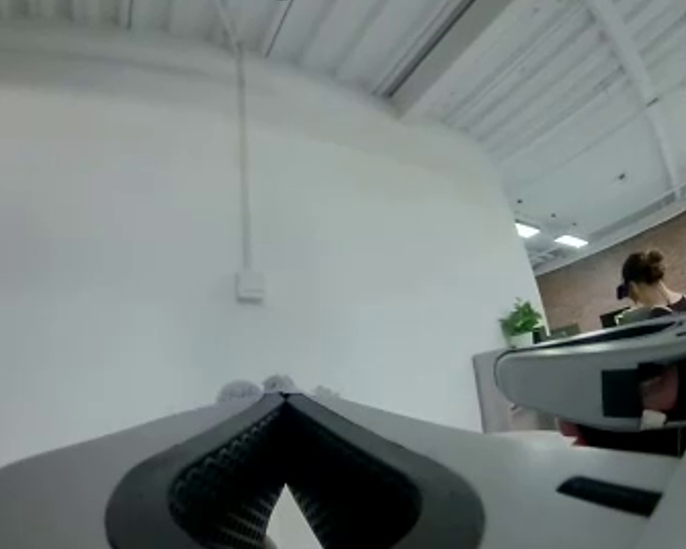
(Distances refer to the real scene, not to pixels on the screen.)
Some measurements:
> How distant is the spot at [240, 78] from the spot at [162, 95]?
Approximately 16.3 inches
> Q: distance between the spot at [343, 107] and the spot at [29, 156]?
Approximately 58.7 inches
> Pick the farther one: the spot at [343, 107] or the spot at [29, 156].
The spot at [343, 107]
> Verify: the spot at [162, 95] has smaller depth from the camera than the spot at [515, 164]. Answer yes or no.
Yes
